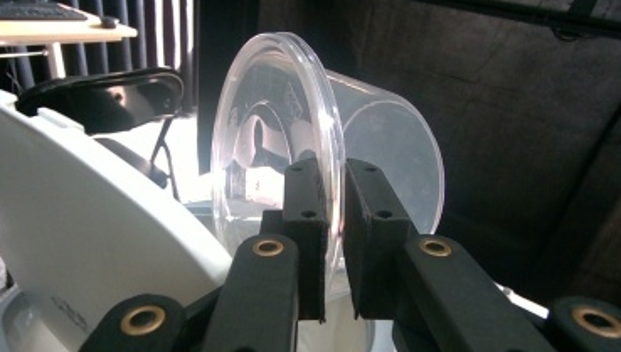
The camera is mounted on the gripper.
1. Please compute the straight-line distance between pixel column 509, row 208 and the raised white lid @ column 66, row 221.
[A] 2615 mm
[B] 642 mm
[C] 5276 mm
[D] 1296 mm
[D]
2. From the camera, how far is the raised white lid @ column 66, row 221?
[A] 94 mm
[B] 43 mm
[C] 63 mm
[D] 139 mm
[A]
3. Which is more close to camera, pixel column 399, row 74 or pixel column 12, row 324?
[A] pixel column 12, row 324
[B] pixel column 399, row 74
[A]
4. how far away is pixel column 305, row 231 from the camera in this shot
[A] 79 mm
[B] 149 mm
[A]
5. Tell me the distance from the camera to pixel column 509, row 208.
[A] 1791 mm
[B] 1183 mm
[C] 2711 mm
[B]
